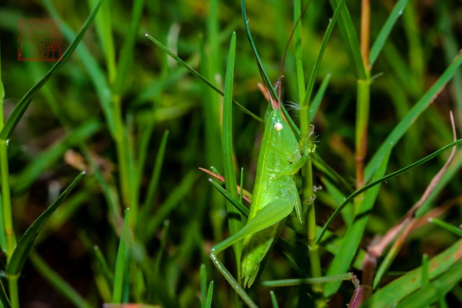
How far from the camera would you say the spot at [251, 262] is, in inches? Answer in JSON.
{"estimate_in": 3.5}
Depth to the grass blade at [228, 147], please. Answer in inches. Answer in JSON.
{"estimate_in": 3.2}
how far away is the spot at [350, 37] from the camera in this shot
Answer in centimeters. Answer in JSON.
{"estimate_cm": 8.8}
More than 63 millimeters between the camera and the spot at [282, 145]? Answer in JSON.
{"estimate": true}
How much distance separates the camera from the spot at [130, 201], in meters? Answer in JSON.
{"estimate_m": 0.117}
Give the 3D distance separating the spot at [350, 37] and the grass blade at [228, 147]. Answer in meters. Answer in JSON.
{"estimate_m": 0.023}
